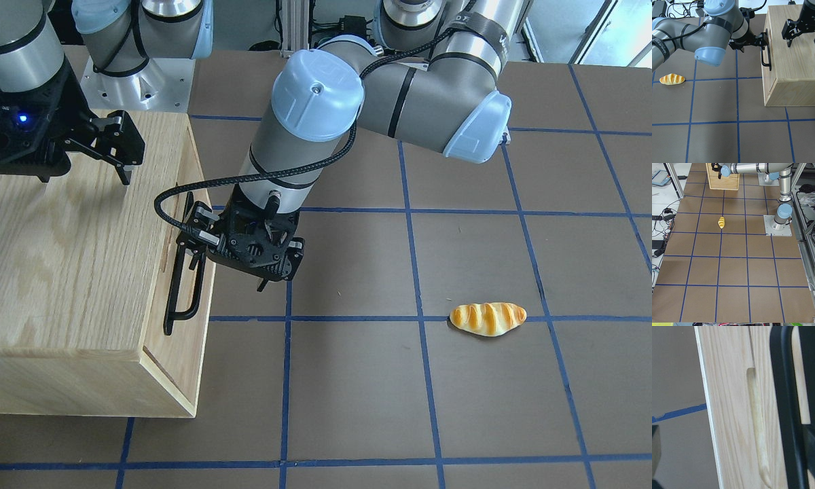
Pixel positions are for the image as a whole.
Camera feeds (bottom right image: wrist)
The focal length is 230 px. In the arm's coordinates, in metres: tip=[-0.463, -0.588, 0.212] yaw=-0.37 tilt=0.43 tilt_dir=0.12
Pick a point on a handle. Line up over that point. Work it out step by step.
Handle: at (786, 407)
Where the gripper would land: (673, 401)
Offset right in the picture ~ 0.021 m
Offset up in the picture ~ 0.021 m (measured in the arm's xy plane; from this camera angle, the point appears below the landing spot)
Picture right, in the arm's axes = (cos(yaw), sin(yaw)) = (cos(-0.37), sin(-0.37)) = (0.932, -0.362)
Picture up, in the arm's axes = (-sin(yaw), cos(yaw)) = (0.362, 0.932)
Move = offset right * picture right + offset up * picture up = 0.021 * (0.932, -0.362) + 0.021 * (0.362, 0.932) = (0.027, 0.012) m
New position = tip + move = (-0.463, -0.588) + (0.027, 0.012) = (-0.436, -0.576) m
Length of the move = sqrt(0.027**2 + 0.012**2) = 0.030 m
Lined up before moving (within 0.02 m)? 0.030 >= 0.02, so no
